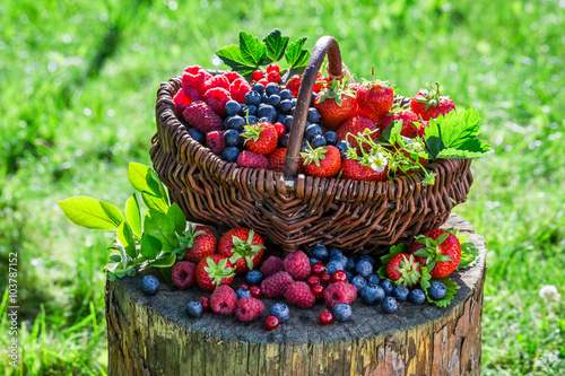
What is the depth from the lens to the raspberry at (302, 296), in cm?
111.8
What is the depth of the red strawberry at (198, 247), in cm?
115.8
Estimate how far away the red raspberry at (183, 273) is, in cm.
114.6
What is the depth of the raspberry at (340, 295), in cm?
112.1
